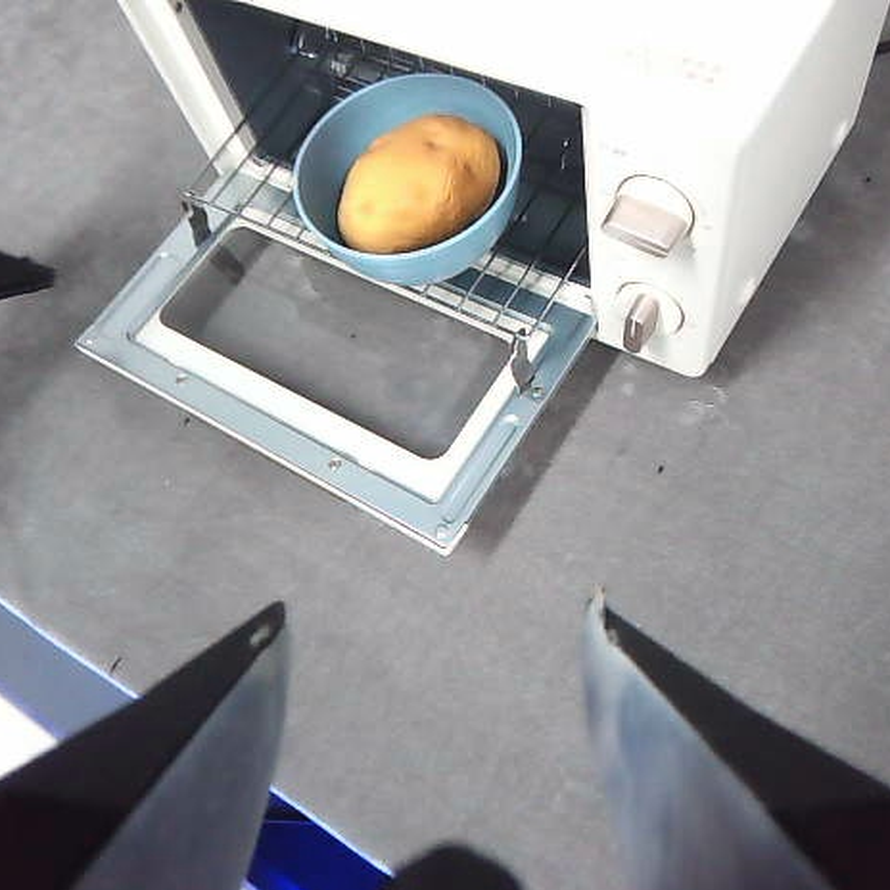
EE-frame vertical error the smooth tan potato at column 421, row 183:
4.4cm up
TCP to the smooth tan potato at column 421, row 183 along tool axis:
33.6cm
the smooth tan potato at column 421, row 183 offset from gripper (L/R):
0.7cm to the left
